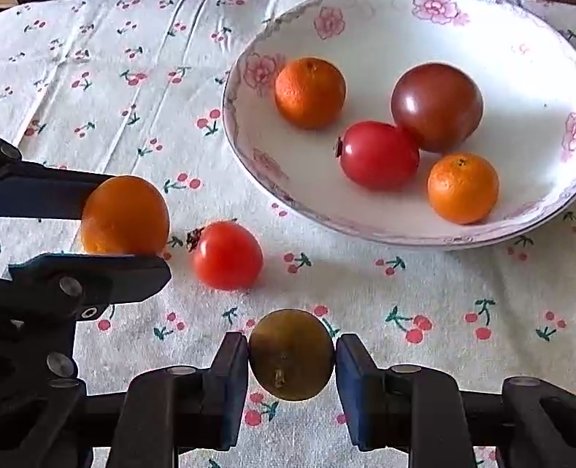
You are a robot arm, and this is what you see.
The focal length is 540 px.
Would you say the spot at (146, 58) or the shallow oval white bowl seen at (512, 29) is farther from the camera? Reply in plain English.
Of the spot at (146, 58) and the shallow oval white bowl seen at (512, 29), the more distant from the viewpoint is the spot at (146, 58).
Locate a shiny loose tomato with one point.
(227, 255)
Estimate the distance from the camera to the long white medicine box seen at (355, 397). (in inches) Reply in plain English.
No long white medicine box in view, so I can't say.
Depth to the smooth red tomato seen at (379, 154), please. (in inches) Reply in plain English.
By my estimate, the smooth red tomato seen at (379, 154) is 8.7 inches from the camera.
